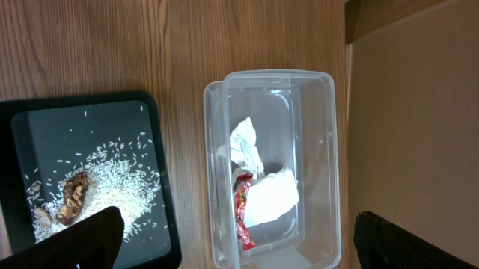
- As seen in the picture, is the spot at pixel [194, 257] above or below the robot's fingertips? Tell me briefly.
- In the picture, the spot at pixel [194, 257] is below the robot's fingertips.
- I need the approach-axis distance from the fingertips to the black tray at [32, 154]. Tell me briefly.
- Close to 199 millimetres.
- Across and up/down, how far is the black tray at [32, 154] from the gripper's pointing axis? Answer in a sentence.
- The gripper should go 271 millimetres left and 88 millimetres down.
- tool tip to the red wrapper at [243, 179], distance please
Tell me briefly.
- 287 millimetres, roughly.
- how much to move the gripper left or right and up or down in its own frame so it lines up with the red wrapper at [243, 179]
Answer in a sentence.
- Go 5 millimetres right and 157 millimetres down.
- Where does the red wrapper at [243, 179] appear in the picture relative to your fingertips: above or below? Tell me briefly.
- The red wrapper at [243, 179] appears above the fingertips in the picture.
